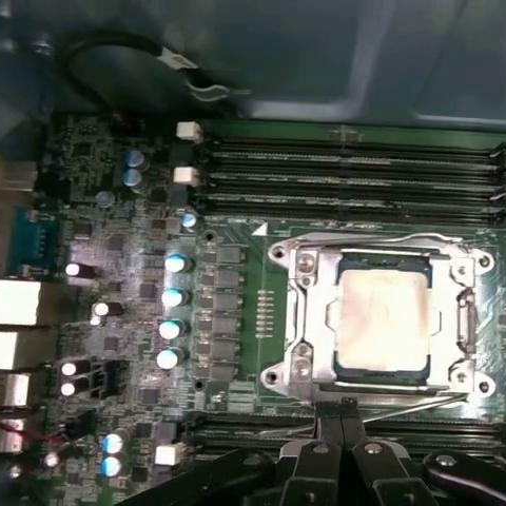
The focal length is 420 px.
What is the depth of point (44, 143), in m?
0.192
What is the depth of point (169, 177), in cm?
19.4
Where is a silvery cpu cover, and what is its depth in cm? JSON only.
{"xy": [313, 315], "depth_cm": 18.2}
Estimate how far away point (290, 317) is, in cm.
18.4
